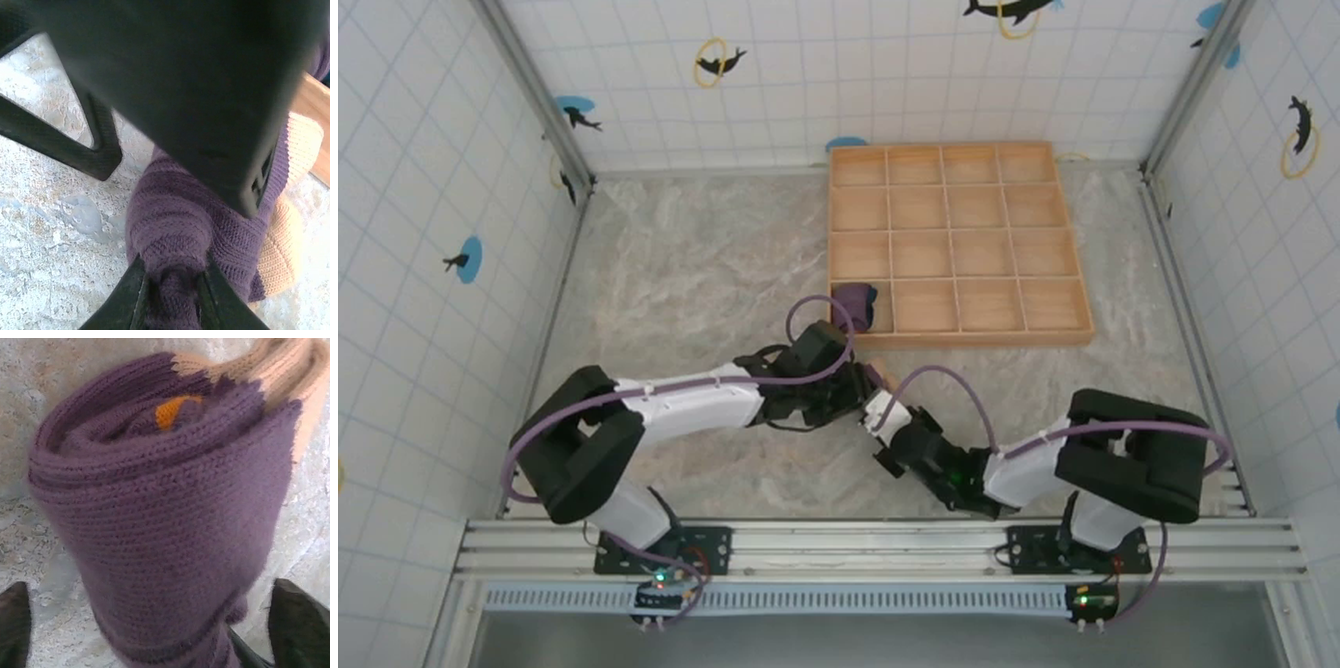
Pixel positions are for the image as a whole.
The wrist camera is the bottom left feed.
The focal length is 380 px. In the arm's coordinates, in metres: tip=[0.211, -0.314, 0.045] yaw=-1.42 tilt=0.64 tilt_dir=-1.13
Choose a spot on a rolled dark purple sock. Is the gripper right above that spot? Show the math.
Rolled dark purple sock: at (167, 518)
Going straight down, the gripper lands at: (151, 601)
Gap right in the image: about -0.006 m, ignoring height (the point only appears right of the landing spot because of the viewpoint)
Gap up in the image: about 0.029 m
Image right, in the arm's axes = (cos(yaw), sin(yaw)) = (cos(-1.42), sin(-1.42)) = (0.150, -0.989)
Image up, in the arm's axes = (-sin(yaw), cos(yaw)) = (0.989, 0.150)
Move = gap right * image right + gap up * image up = -0.006 * (0.150, -0.989) + 0.029 * (0.989, 0.150) = (0.028, 0.010) m
Target = tip + move = (0.211, -0.314) + (0.028, 0.010) = (0.239, -0.304) m
Length of the move = sqrt(0.028^2 + 0.010^2) = 0.030 m
Lined up (within 0.02 m)? 0.030 >= 0.02, so no
